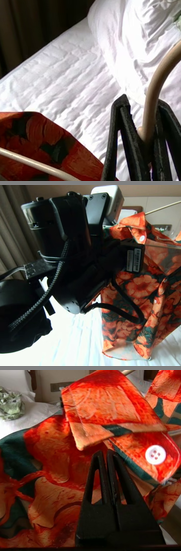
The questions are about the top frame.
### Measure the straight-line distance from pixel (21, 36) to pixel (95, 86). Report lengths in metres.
0.965 metres

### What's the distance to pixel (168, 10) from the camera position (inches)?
40.9 inches

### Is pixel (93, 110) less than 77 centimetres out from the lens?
no

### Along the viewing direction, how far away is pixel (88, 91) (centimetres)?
118.4 centimetres

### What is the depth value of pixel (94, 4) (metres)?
1.448 metres

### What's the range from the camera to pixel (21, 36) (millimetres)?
1971 millimetres

